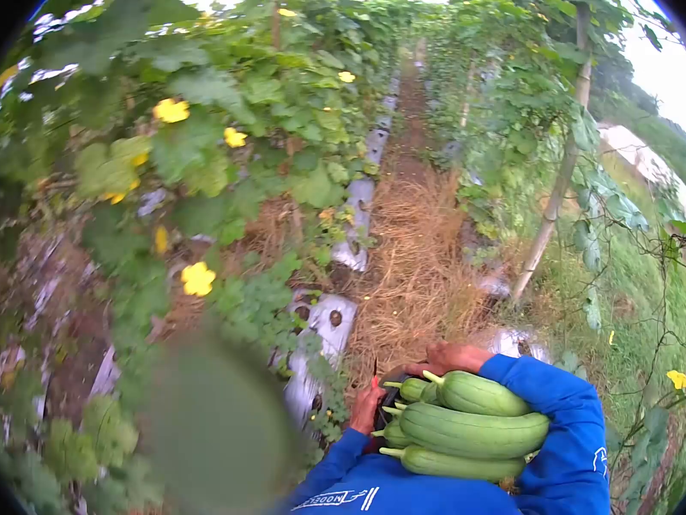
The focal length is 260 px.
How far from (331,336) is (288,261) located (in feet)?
1.607

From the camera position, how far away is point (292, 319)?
1404 millimetres

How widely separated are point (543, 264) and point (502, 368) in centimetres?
170.0

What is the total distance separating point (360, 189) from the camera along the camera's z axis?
234.1 cm

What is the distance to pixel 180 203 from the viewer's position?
573mm

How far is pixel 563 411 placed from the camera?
20.9 cm

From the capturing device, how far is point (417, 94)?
662.5 centimetres

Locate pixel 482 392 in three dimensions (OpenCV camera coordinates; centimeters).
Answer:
(20.0, 19.1, 30.2)

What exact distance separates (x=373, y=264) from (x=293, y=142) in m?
1.053

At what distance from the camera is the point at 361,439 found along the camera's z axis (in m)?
0.409

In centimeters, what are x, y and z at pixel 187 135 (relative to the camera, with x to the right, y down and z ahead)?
(-26.2, -20.7, 35.2)

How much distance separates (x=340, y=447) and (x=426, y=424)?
21.9 centimetres

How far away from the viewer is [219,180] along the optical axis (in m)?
0.513

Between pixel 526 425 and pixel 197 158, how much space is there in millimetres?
642

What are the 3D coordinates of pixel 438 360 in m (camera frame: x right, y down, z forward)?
(0.176, 0.188, 0.435)

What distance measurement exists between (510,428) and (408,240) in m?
1.791

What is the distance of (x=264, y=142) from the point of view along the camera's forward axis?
1033mm

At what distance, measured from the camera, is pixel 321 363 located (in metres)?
1.270
